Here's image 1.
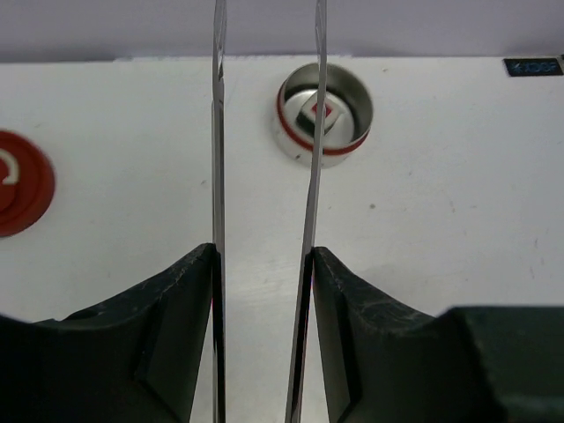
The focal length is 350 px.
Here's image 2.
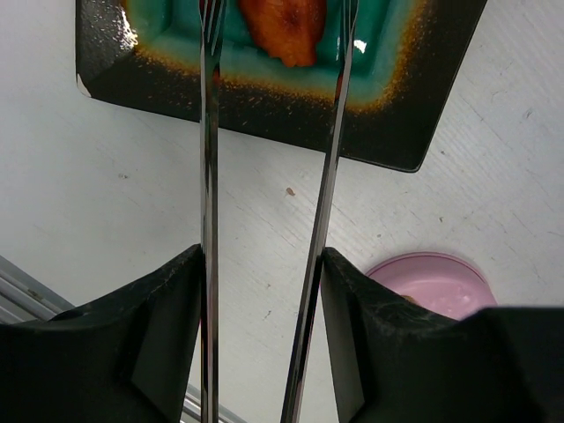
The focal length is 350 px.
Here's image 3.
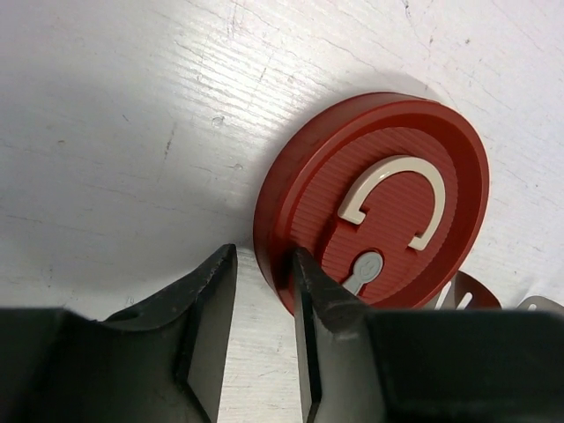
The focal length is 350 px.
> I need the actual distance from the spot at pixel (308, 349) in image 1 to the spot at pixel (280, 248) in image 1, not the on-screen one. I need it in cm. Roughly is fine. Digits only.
12
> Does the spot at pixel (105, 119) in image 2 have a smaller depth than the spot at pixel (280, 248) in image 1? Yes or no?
Yes.
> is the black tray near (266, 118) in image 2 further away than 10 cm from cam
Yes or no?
Yes.
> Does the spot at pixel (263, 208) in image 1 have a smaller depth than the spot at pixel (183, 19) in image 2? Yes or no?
No.
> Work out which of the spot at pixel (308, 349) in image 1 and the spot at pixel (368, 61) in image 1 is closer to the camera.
spot at pixel (308, 349) in image 1
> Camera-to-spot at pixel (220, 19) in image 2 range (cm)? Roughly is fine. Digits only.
19
